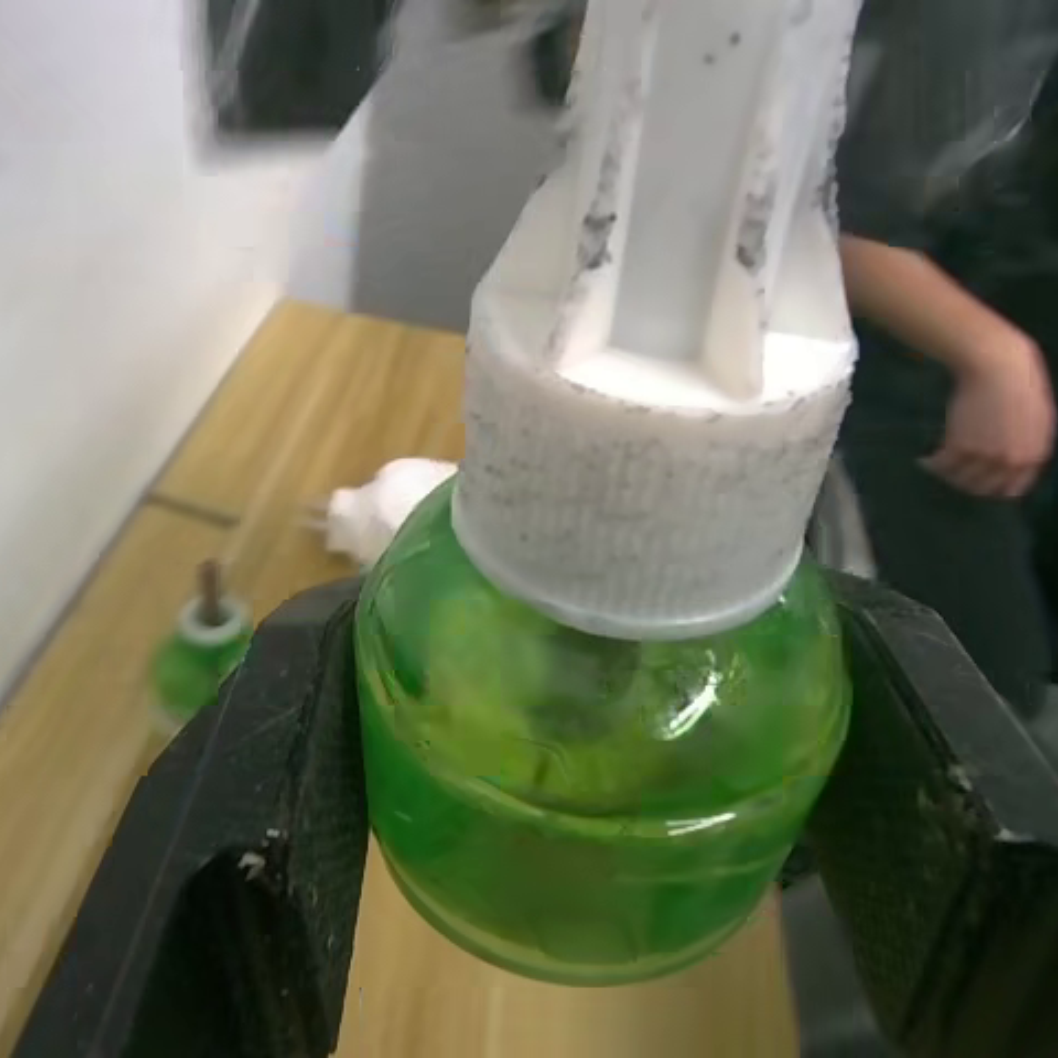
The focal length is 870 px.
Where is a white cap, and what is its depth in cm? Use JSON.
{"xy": [660, 384], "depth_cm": 5.4}
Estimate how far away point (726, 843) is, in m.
0.07
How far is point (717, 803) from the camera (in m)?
0.06
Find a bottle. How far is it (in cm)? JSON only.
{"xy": [600, 651], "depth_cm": 6.2}
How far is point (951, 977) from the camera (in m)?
0.06
